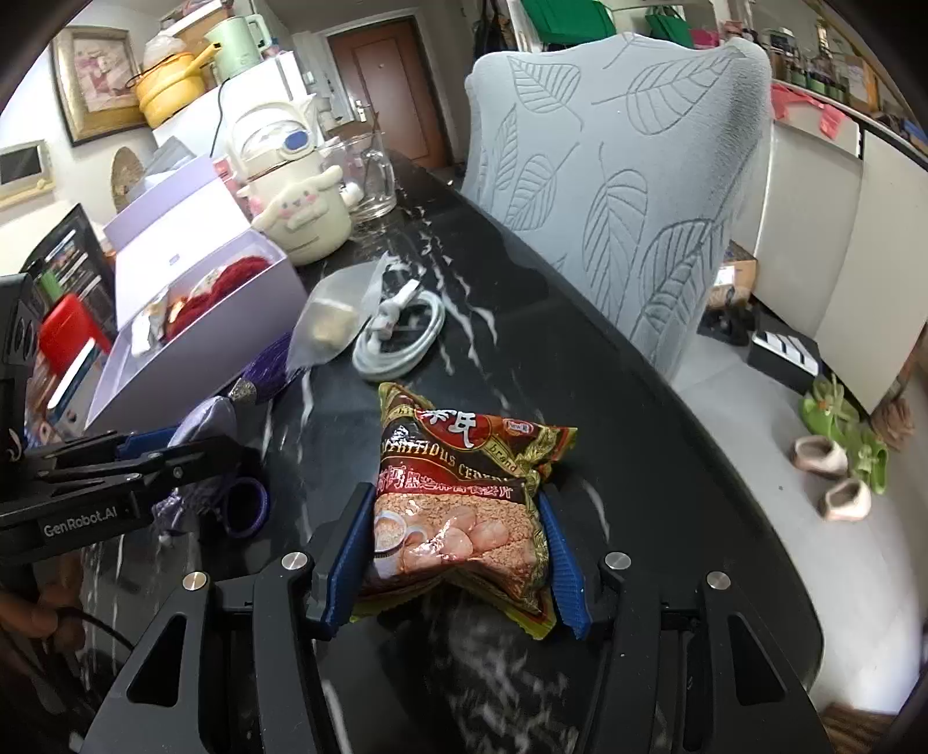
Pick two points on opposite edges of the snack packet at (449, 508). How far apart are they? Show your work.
Actual size ≈ 4.9 cm
Opposite edges: (375, 501), (539, 518)
Apparent size = sqrt((539 - 375)^2 + (518 - 501)^2) = 165 px
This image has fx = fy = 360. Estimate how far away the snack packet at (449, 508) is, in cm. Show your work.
Distance = focal length * actual size / apparent size = 360 * 4.9 / 165 = 10.7 cm
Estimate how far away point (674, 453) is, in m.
0.13
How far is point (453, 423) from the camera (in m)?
0.12
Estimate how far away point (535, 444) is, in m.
0.12
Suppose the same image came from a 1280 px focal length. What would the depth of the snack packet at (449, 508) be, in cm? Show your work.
Distance = focal length * actual size / apparent size = 1280 * 4.9 / 165 = 38.0 cm
